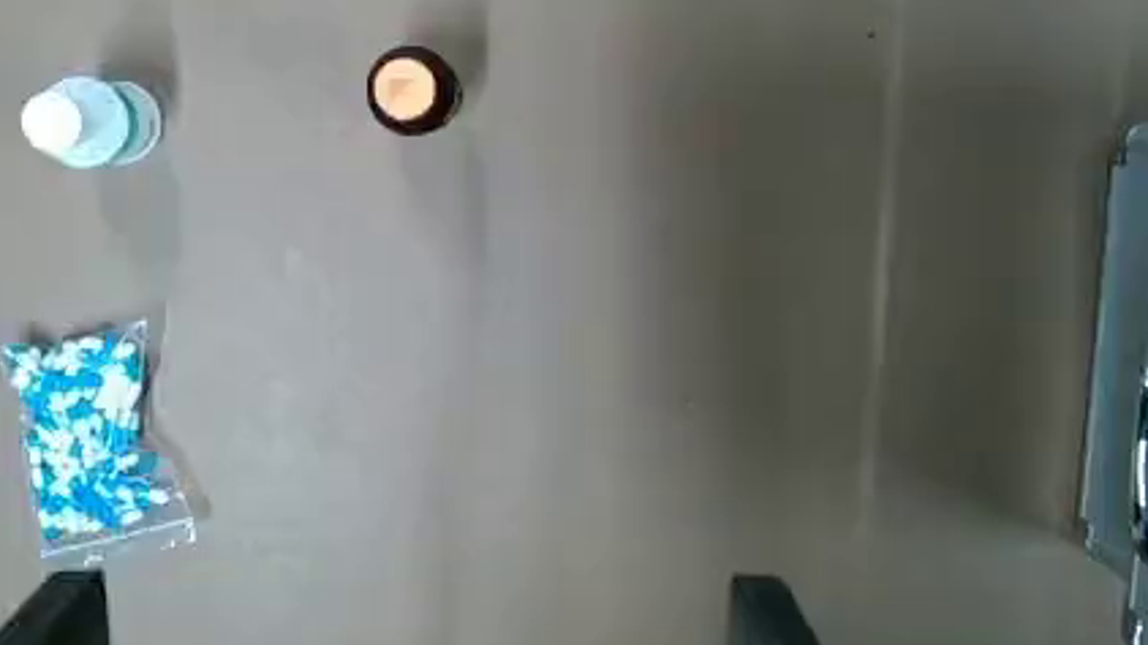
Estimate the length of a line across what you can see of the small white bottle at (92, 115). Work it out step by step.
Physical size ~ 4.5 cm
Edges: (92, 77), (92, 167)
Size in the image = 167 - 77 = 90 px
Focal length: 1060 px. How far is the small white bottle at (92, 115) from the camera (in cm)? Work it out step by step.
Depth = focal length * physical size / size in the image = 1060 * 4.5 / 90 = 53.0 cm
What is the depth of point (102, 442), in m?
0.607
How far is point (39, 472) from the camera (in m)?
0.614
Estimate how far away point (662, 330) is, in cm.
60.5
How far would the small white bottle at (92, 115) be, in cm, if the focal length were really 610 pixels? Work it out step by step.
Depth = focal length * physical size / size in the image = 610 * 4.5 / 90 = 30.5 cm
